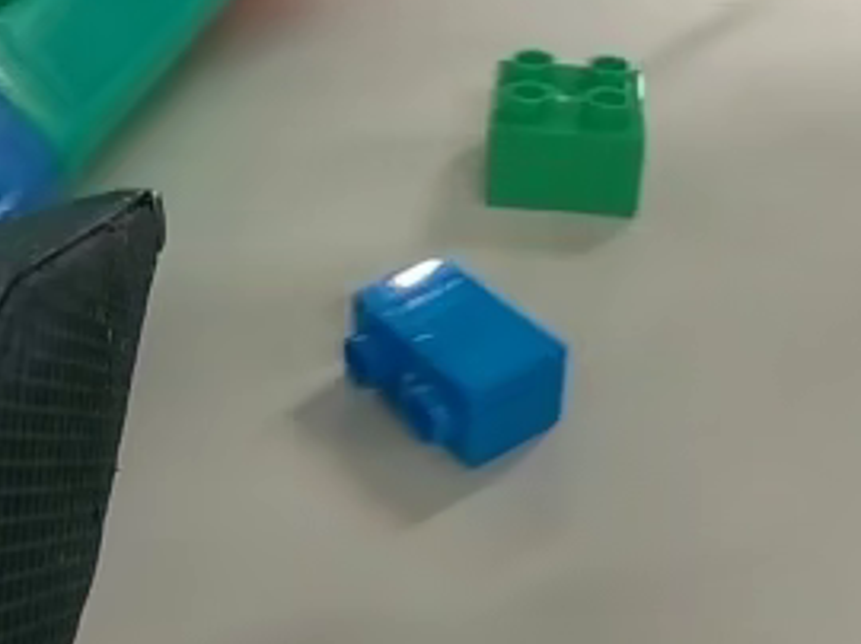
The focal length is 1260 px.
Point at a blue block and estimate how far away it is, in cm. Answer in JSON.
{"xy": [473, 374], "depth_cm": 19.2}
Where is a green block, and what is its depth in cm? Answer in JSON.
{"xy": [566, 151], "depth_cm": 25.6}
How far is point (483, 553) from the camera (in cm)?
18.5
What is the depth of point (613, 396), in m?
0.216
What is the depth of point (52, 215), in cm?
9.0
